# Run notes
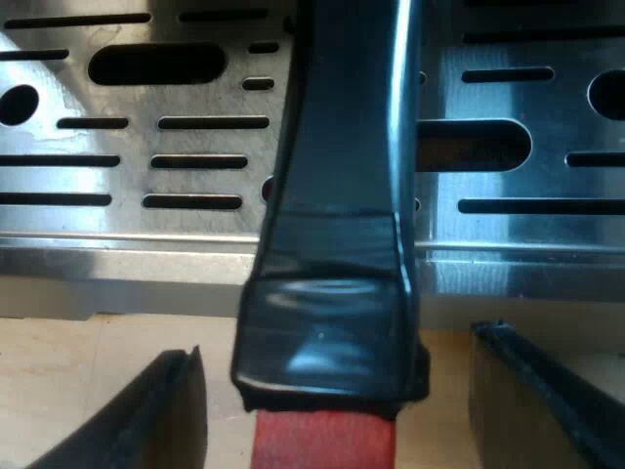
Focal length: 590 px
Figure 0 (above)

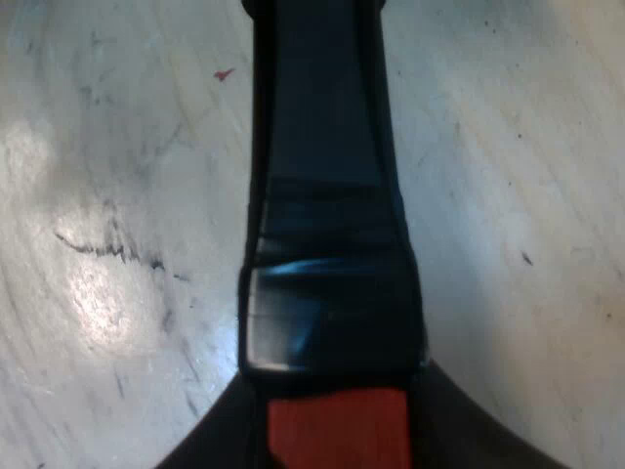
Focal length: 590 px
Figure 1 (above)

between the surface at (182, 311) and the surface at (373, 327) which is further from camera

the surface at (182, 311)

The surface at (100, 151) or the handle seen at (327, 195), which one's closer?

the handle seen at (327, 195)

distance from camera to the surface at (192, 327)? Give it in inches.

~6.6 inches

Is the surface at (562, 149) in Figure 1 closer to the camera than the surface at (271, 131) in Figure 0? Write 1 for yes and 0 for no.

1

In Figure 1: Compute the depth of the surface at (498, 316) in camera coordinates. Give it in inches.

~6.7 inches

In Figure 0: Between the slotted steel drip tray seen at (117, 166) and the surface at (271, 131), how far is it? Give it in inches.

~2.3 inches

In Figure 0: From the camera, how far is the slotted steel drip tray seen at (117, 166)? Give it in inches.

~8.7 inches

